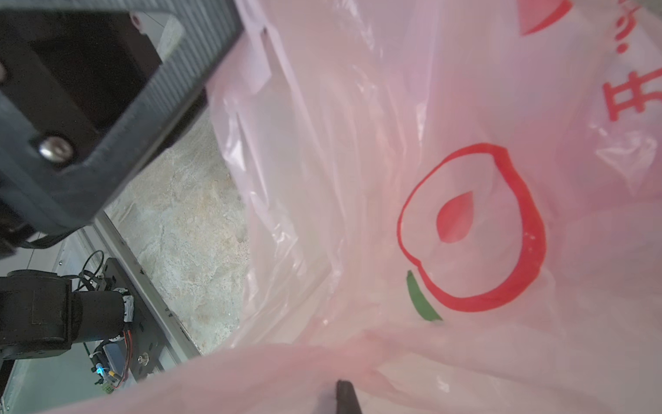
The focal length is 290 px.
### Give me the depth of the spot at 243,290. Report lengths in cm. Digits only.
31.8

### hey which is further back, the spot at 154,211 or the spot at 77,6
spot at 154,211

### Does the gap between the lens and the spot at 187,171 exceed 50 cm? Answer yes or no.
No

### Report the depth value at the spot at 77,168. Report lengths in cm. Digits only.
8.7

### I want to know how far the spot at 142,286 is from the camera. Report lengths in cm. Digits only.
43.1

